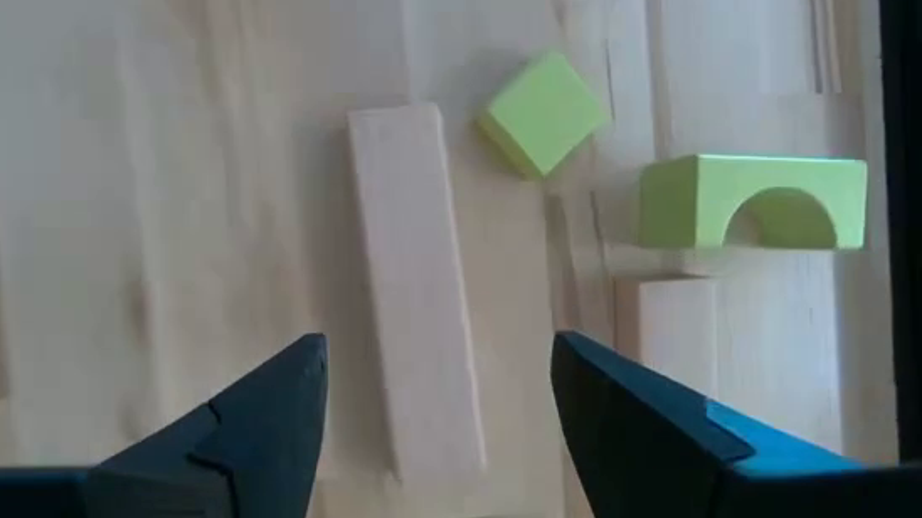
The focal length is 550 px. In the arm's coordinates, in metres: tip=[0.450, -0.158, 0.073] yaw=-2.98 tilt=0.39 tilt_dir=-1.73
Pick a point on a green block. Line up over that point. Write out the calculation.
Green block: at (800, 194)
Spot straight below the gripper: (397, 320)
Error right in the image ≈ 0.124 m
Error up in the image ≈ 0.042 m
Image right, in the arm's axes = (cos(yaw), sin(yaw)) = (cos(-2.98), sin(-2.98)) = (-0.987, -0.161)
Image up, in the arm's axes = (-sin(yaw), cos(yaw)) = (0.161, -0.987)
Move = error right × image right + error up × image up = 0.124 × (-0.987, -0.161) + 0.042 × (0.161, -0.987) = (-0.116, -0.061) m
New position = tip + move = (0.450, -0.158) + (-0.116, -0.061) = (0.334, -0.219) m
Distance to move = √((-0.116)² + (-0.061)²) = 0.131 m
Lined up before the move (within 0.02 m)? 0.131 ≥ 0.02, so no
